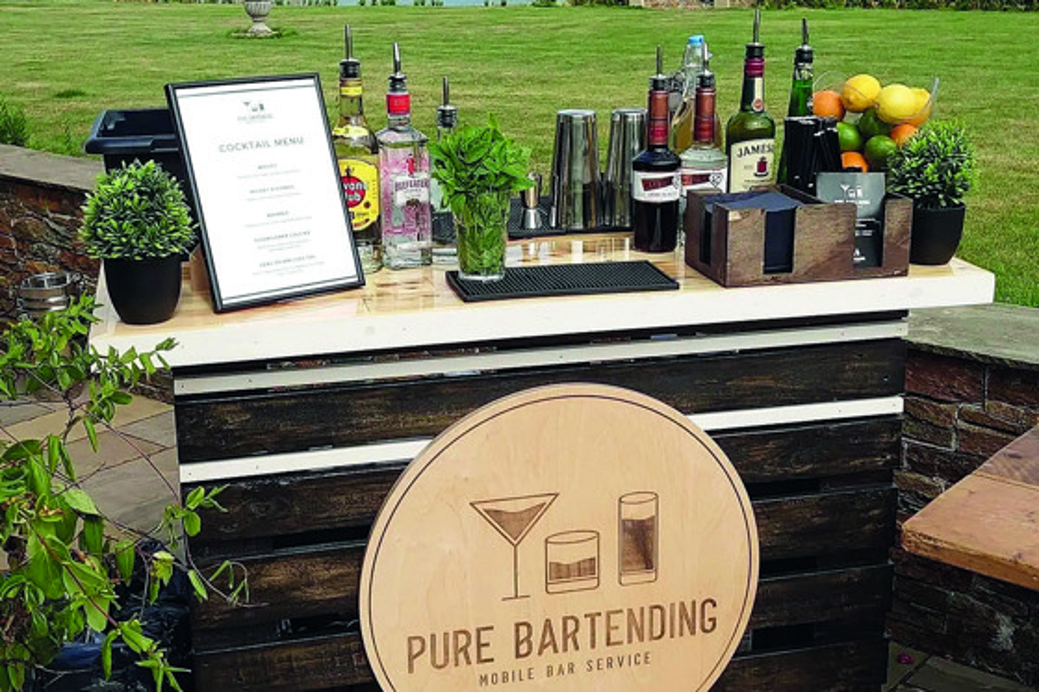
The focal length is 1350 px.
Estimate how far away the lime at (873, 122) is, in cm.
266.8
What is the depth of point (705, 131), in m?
2.598
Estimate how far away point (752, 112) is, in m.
2.594
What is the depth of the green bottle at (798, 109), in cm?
265.6
